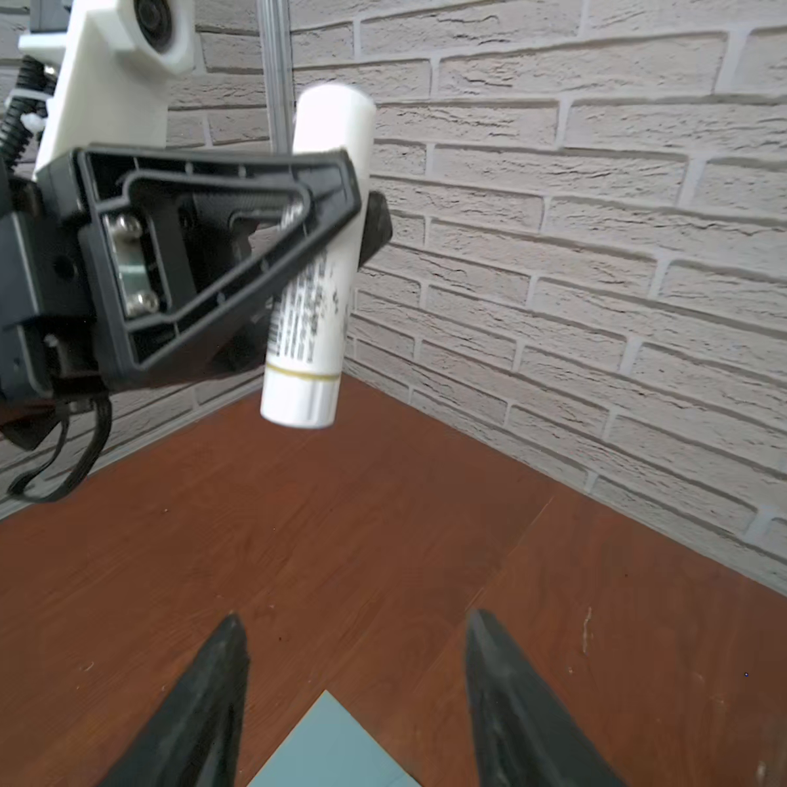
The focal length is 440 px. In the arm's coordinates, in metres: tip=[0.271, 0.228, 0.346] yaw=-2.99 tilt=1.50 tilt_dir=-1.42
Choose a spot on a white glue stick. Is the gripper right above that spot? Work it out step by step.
White glue stick: at (335, 116)
Where the gripper would land: below the picture
Offset right in the picture: about 0.001 m
Offset up in the picture: about 0.086 m
Picture right, in the arm's axes = (cos(yaw), sin(yaw)) = (cos(-2.99), sin(-2.99)) = (-0.989, -0.151)
Picture up, in the arm's axes = (-sin(yaw), cos(yaw)) = (0.151, -0.989)
Move = offset right * picture right + offset up * picture up = 0.001 * (-0.989, -0.151) + 0.086 * (0.151, -0.989) = (0.012, -0.085) m
New position = tip + move = (0.271, 0.228) + (0.012, -0.085) = (0.283, 0.143) m
Distance to move = sqrt(0.012^2 + (-0.085)^2) = 0.086 m
Lined up (within 0.02 m)? 0.086 >= 0.02, so no
